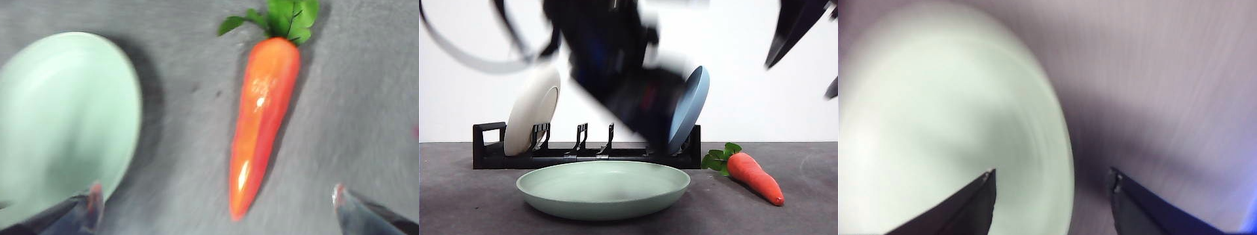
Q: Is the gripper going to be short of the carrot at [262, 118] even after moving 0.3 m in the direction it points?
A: No.
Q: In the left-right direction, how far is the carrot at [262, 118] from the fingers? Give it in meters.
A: right: 0.031
